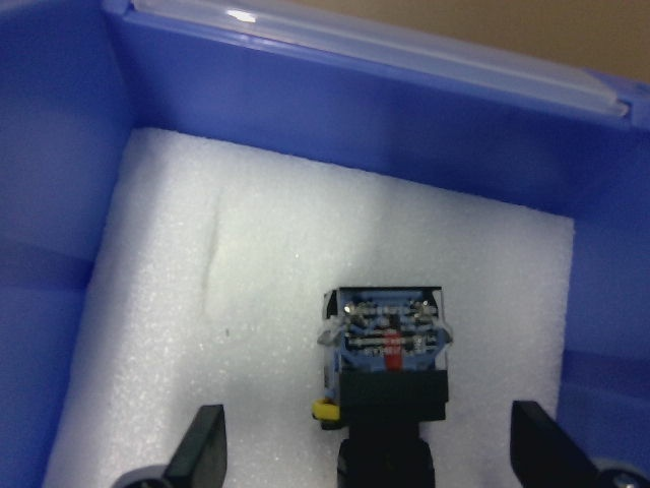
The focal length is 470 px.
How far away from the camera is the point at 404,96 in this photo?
151 millimetres

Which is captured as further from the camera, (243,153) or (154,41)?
(243,153)

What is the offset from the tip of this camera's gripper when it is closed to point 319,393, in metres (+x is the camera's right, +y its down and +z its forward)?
(-0.015, -0.006, 0.004)

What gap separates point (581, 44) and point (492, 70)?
11.5 cm

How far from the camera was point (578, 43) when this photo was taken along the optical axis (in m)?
0.23

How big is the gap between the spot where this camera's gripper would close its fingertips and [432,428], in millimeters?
26

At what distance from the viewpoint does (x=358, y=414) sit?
0.13 metres

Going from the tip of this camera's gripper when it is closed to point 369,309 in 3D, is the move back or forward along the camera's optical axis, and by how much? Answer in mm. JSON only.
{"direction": "back", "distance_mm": 20}

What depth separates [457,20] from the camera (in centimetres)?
22.4

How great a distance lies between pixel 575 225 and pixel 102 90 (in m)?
0.18

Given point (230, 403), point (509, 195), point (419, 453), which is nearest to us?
point (419, 453)

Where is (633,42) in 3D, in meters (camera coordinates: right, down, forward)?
(0.151, -0.101, 0.231)

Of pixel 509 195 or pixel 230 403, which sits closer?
pixel 230 403

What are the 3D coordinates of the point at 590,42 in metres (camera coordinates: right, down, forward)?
(0.128, -0.099, 0.229)

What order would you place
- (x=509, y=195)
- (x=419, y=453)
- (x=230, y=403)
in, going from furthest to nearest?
(x=509, y=195), (x=230, y=403), (x=419, y=453)

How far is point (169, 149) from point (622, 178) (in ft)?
0.53

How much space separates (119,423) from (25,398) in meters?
0.03

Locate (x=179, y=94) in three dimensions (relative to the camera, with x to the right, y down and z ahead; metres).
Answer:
(-0.051, -0.052, 0.162)

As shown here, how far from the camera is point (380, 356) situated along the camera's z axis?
0.14 meters

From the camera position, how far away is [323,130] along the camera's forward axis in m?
0.17

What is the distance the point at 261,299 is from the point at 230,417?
0.134 ft

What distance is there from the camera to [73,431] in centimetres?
15.4

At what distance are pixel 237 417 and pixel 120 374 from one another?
0.04 m

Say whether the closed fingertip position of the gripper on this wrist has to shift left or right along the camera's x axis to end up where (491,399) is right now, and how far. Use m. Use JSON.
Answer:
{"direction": "right", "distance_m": 0.046}

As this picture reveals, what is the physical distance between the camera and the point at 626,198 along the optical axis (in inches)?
6.17

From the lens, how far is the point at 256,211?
0.568 ft
